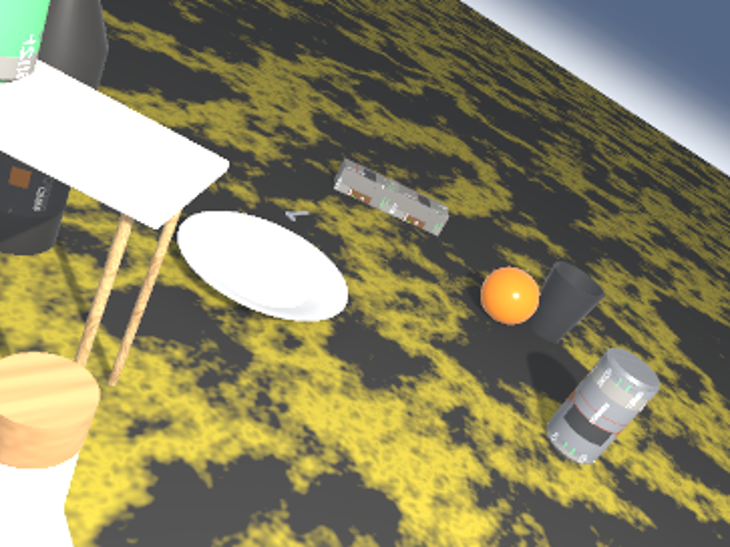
How far into the scene is the spot at (77,123), counting from the camera in centimetres? Answer in JSON.

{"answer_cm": 39.6}

depth from camera for the spot at (41,439)
In centimetres, please. Answer in JSON.

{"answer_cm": 18.6}

Give the depth of the box near (391,198) relative to the camera. In centimetres, please. Answer in JSON.

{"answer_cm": 106.1}

